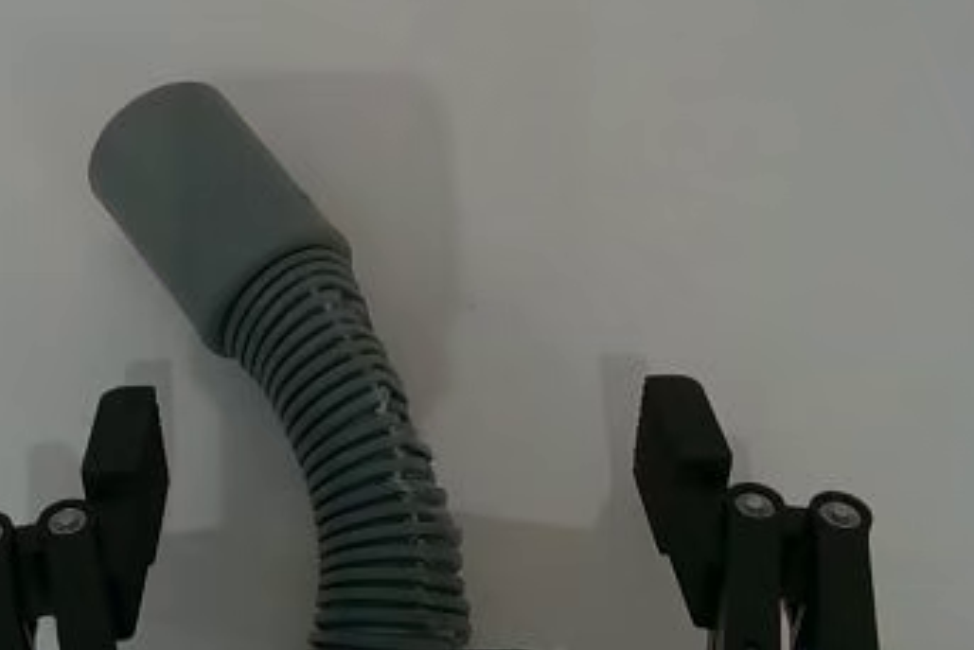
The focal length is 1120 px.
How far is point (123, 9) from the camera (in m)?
0.22
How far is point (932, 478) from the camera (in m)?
0.17
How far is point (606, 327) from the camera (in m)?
0.18
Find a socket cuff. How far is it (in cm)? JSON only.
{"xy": [197, 211], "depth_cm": 17.2}
